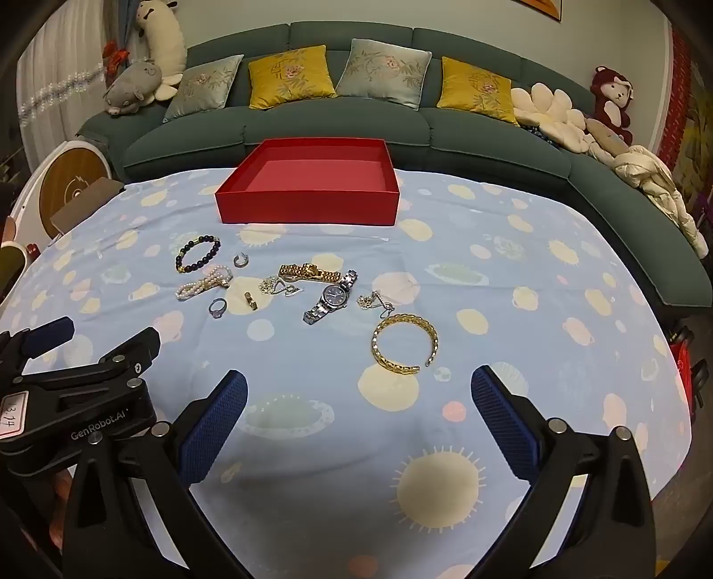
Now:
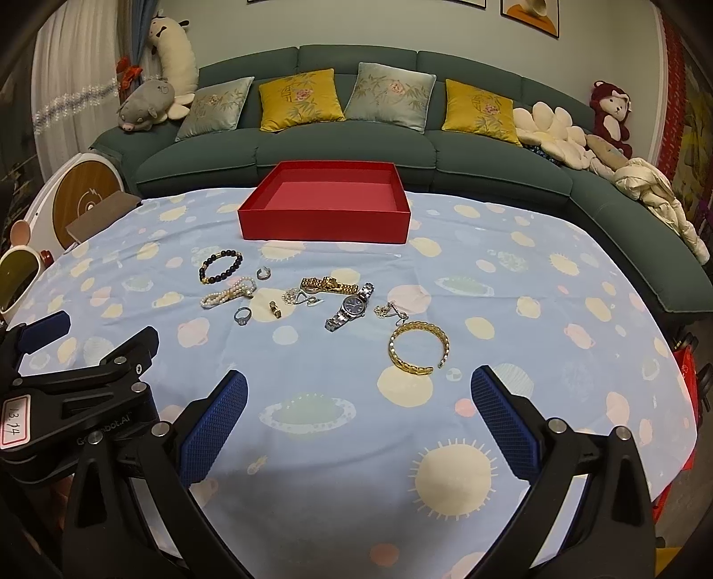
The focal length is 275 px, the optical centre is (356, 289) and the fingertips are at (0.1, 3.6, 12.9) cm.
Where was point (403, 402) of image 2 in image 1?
[386, 406]
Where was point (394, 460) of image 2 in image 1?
[375, 468]
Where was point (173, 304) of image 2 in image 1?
[149, 296]
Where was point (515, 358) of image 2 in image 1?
[510, 356]
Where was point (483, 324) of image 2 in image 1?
[476, 317]
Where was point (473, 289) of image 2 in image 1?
[466, 277]
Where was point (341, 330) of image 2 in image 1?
[320, 323]
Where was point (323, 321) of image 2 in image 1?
[301, 313]
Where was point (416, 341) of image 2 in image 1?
[402, 336]
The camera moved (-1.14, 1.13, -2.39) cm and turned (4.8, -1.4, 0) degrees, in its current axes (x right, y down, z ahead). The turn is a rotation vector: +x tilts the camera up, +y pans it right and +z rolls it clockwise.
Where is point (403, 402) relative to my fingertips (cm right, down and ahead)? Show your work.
In image 1: (386, 406)
Lens distortion: small
Without the rotation = (386, 406) rotated by (-4.8, 1.4, 0) degrees = (394, 435)
Parallax in y = 435 − 402 = 33 px
Pixels from centre = 435 − 289 = 146 px
Depth = (focal length × move down − pixels from centre × move ahead) ÷ parallax = (275 × 1.13 − 146 × (-2.39)) ÷ 33 = (310.75 − (-348.94)) ÷ 33 = 659.69 ÷ 33 = 20.0 cm
Right of the camera ≈ 3.6 cm
Down from the camera ≈ 8.9 cm
From the fingertips = (right, down, depth) − fingertips = (3.6, 8.9, 20.0) − (0.1, 3.6, 12.9) = (3.5, 5.3, 7.1) cm
Between the fingers? no
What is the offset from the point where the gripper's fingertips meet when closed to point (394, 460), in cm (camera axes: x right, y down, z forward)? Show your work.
In image 1: (375, 468)
Lens distortion: too large to triangulate
Estimated depth ≈ 17.1 cm
Right of the camera ≈ 2.7 cm
Down from the camera ≈ 12.5 cm
From the fingertips = (right, down, depth) − fingertips = (2.7, 12.5, 17.1) − (0.1, 3.6, 12.9) = (2.6, 8.9, 4.2) cm
Between the fingers? no
